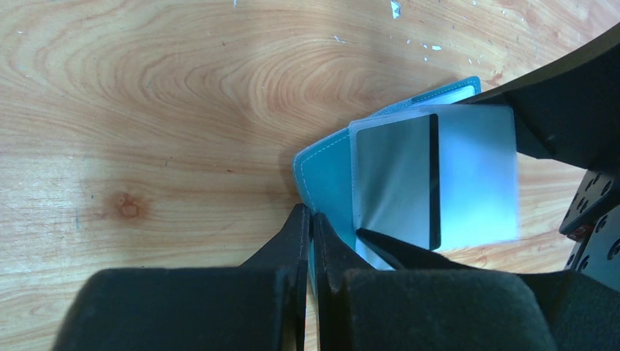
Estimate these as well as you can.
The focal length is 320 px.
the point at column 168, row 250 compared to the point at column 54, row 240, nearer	the point at column 54, row 240
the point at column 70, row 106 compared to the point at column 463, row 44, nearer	the point at column 70, row 106
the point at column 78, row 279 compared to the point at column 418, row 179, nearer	the point at column 78, row 279
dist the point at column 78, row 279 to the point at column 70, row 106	6.2 cm
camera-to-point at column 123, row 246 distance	12.0 cm
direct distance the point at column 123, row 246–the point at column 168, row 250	1.6 cm
